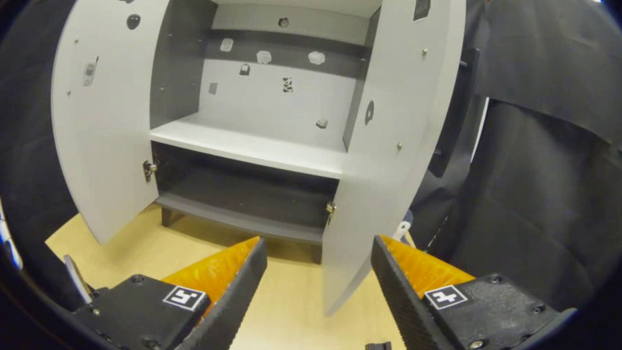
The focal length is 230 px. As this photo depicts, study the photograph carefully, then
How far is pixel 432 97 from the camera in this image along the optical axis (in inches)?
5.69

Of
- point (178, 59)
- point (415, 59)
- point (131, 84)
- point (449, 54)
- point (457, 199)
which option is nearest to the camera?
point (449, 54)

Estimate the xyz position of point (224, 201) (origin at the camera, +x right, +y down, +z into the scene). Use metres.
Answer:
(-0.240, 0.089, 0.597)

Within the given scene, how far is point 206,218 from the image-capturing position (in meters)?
0.526

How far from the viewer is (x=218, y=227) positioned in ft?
2.082

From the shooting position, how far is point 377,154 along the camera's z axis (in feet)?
0.869

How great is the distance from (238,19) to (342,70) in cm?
38.5

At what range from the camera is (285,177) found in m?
0.759

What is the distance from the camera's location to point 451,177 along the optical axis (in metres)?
0.996

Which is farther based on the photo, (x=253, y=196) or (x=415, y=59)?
(x=253, y=196)

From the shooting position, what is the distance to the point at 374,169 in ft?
0.890

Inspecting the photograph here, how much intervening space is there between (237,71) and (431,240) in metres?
1.348

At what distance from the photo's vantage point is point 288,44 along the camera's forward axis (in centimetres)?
56.6

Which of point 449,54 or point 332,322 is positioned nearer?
point 449,54

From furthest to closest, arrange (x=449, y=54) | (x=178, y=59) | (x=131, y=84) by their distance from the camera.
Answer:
(x=178, y=59)
(x=131, y=84)
(x=449, y=54)

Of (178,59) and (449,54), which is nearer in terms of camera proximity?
(449,54)

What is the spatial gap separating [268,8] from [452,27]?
64.1 cm

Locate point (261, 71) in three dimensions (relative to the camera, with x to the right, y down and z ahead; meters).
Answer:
(-0.154, -0.350, 0.608)

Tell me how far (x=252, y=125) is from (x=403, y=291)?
0.690 metres

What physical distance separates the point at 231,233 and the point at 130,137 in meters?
0.411

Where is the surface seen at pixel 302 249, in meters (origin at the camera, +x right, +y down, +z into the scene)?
(-0.023, 0.241, 0.608)

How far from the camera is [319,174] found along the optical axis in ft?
1.531

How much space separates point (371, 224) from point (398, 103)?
0.501ft
